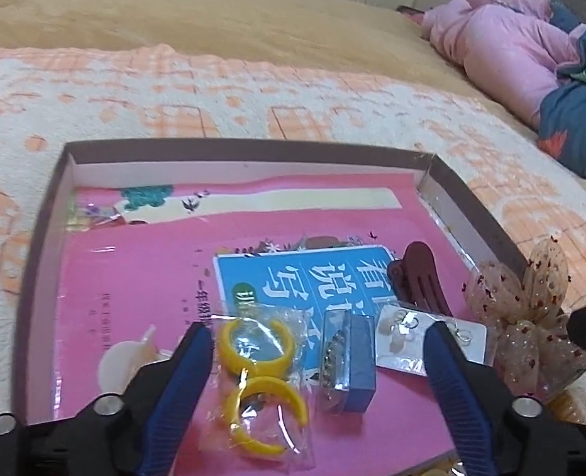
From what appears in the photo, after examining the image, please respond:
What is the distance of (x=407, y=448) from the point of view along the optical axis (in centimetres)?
16.7

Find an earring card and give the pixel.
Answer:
(415,339)

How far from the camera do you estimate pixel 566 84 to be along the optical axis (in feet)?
1.974

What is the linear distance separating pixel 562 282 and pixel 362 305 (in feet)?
0.447

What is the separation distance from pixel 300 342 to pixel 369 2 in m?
2.902

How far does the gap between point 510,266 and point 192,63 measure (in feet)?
1.359

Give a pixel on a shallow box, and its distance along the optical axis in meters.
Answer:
(35, 268), 0.160 meters

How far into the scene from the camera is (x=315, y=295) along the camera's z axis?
8.87 inches

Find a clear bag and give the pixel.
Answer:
(257, 381)

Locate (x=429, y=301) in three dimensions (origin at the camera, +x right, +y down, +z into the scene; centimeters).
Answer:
(8.5, 4.0, 23.0)

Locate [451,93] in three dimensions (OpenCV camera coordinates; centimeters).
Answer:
(30.3, -28.0, 66.7)

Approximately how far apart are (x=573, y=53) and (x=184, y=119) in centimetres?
78.4

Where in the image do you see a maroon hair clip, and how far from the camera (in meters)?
(420, 275), 0.236 meters

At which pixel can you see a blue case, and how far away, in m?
(358, 366), 0.163 m

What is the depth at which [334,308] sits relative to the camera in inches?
8.69

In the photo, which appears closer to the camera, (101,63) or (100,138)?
(100,138)

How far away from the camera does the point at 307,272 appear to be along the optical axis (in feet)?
0.776

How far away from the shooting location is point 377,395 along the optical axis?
18.7 centimetres

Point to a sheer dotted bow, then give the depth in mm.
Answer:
(530, 319), 210 mm

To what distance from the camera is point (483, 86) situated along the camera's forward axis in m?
0.792

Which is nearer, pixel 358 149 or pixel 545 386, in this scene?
pixel 545 386

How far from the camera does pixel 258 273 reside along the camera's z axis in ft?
0.749

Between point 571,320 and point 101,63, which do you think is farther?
point 101,63
